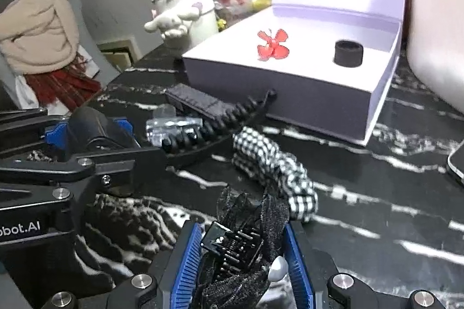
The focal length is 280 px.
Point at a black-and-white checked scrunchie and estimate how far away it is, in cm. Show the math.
Location: (259, 157)
Opposite edges: (264, 186), (293, 155)
Size in pixels = √((293 - 264)² + (186 - 155)²) = 42 px
Physical size ≈ 3.4 cm
Distance from the camera = focal length × physical size / size in pixels = 280 × 3.4 / 42 = 22.7 cm
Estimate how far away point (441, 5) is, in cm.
23.0
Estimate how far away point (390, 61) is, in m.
0.26
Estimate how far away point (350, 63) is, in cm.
33.7
